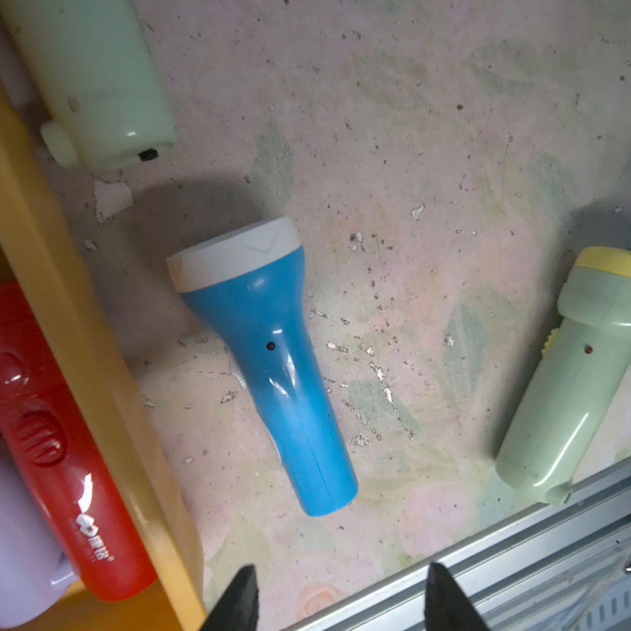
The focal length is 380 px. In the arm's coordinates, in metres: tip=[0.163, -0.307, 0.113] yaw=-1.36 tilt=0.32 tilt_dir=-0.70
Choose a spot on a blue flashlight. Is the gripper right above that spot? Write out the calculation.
Blue flashlight: pixel (237, 277)
Going straight down, the gripper lands at: (302, 445)
Error right in the image ≈ -0.020 m
Error up in the image ≈ 0.063 m
Image right, in the arm's axes = (cos(yaw), sin(yaw)) = (cos(-1.36), sin(-1.36)) = (0.209, -0.978)
Image up, in the arm's axes = (-sin(yaw), cos(yaw)) = (0.978, 0.209)
Move = error right × image right + error up × image up = -0.020 × (0.209, -0.978) + 0.063 × (0.978, 0.209) = (0.057, 0.033) m
Goal = tip + move = (0.163, -0.307) + (0.057, 0.033) = (0.220, -0.274) m
Length of the move = √(0.057² + 0.033²) = 0.066 m
Lined up (within 0.02 m)? 0.066 ≥ 0.02, so no
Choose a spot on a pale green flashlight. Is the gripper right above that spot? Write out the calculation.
Pale green flashlight: pixel (621, 293)
Going straight down, the gripper lands at: (302, 445)
Error right in the image ≈ 0.148 m
Error up in the image ≈ 0.051 m
Image right, in the arm's axes = (cos(yaw), sin(yaw)) = (cos(-1.36), sin(-1.36)) = (0.209, -0.978)
Image up, in the arm's axes = (-sin(yaw), cos(yaw)) = (0.978, 0.209)
Move = error right × image right + error up × image up = 0.148 × (0.209, -0.978) + 0.051 × (0.978, 0.209) = (0.081, -0.134) m
Goal = tip + move = (0.163, -0.307) + (0.081, -0.134) = (0.244, -0.441) m
Length of the move = √(0.081² + (-0.134)²) = 0.157 m
Lined up (within 0.02 m)? 0.157 ≥ 0.02, so no
